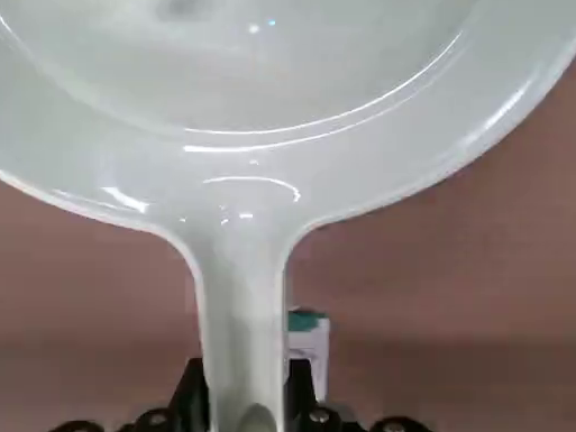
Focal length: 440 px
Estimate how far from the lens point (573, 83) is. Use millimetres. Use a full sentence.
Point (573, 83) sits 256mm from the camera.
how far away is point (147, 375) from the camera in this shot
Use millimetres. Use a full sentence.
Measured from the camera, point (147, 375) is 326mm away.
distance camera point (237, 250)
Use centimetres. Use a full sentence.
Along the camera's viewing axis, point (237, 250) is 15.5cm out.
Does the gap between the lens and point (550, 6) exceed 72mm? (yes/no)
yes
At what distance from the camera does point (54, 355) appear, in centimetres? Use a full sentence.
From the lens, point (54, 355) is about 32.4cm away.
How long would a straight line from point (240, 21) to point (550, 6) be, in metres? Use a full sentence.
Going straight from point (240, 21) to point (550, 6) covers 0.112m.
